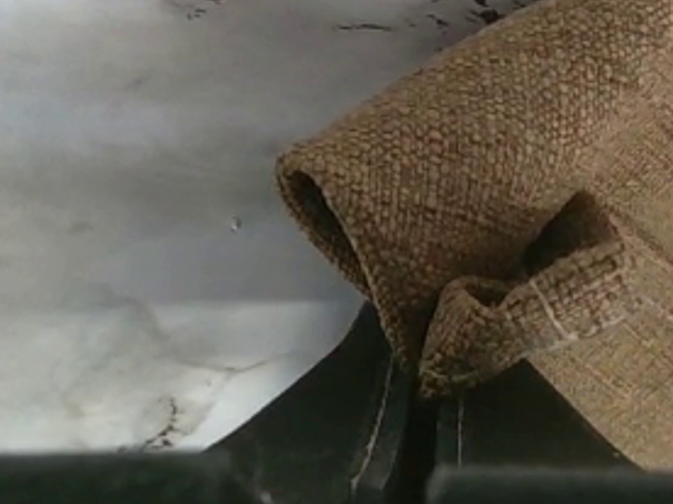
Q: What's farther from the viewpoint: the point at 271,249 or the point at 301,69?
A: the point at 271,249
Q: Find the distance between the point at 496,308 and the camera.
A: ~11.2 centimeters
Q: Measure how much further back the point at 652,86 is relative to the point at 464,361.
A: ~2.6 centimeters
